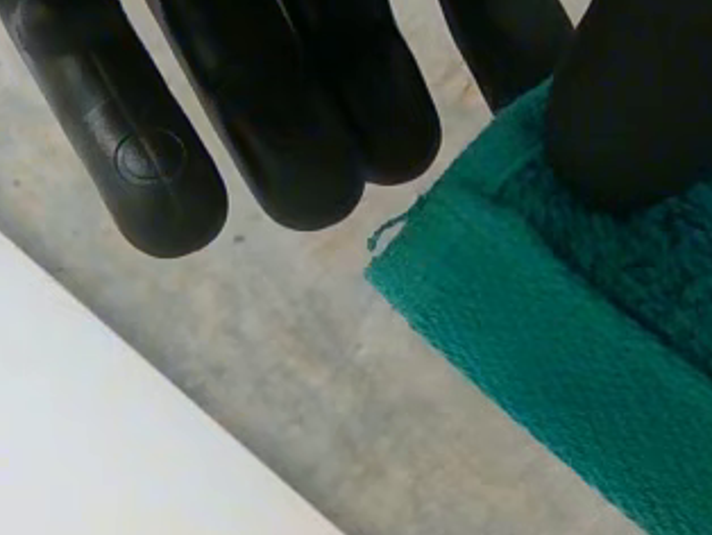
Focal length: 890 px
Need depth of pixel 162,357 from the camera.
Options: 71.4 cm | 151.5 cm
71.4 cm
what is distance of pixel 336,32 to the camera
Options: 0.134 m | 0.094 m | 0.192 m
0.134 m
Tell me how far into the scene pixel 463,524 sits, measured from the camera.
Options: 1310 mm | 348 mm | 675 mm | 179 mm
675 mm
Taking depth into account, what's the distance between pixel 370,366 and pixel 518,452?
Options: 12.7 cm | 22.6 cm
12.7 cm
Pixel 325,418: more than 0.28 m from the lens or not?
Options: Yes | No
Yes
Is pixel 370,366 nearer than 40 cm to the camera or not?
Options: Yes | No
No
